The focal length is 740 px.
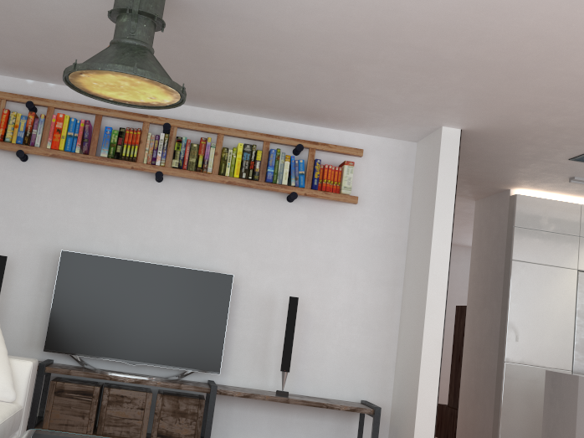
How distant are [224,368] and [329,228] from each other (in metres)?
1.30

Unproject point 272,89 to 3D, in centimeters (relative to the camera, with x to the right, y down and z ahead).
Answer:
(-13, -87, 496)

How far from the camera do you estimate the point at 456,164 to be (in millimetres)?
5345

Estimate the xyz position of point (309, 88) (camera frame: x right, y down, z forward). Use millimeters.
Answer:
(118, -857, 4850)

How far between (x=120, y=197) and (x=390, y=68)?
2.28m

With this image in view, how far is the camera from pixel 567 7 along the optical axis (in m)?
3.31

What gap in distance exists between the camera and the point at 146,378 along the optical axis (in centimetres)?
503

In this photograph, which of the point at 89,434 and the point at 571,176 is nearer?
the point at 89,434

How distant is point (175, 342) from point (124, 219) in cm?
98

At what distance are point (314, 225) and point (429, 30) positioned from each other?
2.25 m

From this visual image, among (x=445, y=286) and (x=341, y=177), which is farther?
(x=341, y=177)

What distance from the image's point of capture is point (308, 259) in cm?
564

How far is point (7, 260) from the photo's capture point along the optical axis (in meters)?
5.26

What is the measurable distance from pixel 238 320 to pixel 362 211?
126 centimetres

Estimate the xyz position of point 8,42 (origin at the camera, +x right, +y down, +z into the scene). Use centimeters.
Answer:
(-182, -113, 462)

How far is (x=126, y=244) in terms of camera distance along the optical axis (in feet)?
17.8

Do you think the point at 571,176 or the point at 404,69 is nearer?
the point at 404,69

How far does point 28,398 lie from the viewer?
3957 millimetres

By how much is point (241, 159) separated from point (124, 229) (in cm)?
101

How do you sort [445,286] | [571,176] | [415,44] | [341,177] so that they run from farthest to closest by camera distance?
[571,176], [341,177], [445,286], [415,44]

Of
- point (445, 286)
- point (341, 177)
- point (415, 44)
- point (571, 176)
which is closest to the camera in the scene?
point (415, 44)

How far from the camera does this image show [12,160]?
534 cm

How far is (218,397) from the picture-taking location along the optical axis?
541cm
